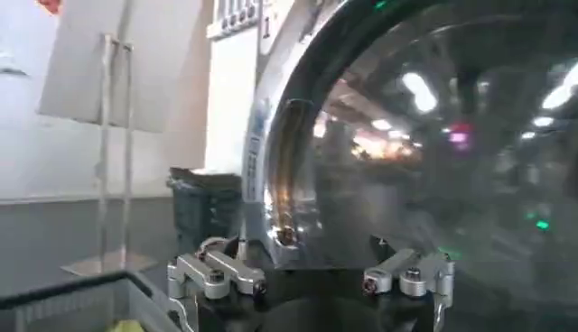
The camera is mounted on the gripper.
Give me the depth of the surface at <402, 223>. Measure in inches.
Approx. 13.2 inches.
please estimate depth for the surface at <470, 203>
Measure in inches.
Approx. 12.1 inches.
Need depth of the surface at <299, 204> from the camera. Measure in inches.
Approx. 15.4 inches.
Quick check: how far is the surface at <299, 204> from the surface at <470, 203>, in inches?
Approx. 7.7 inches.
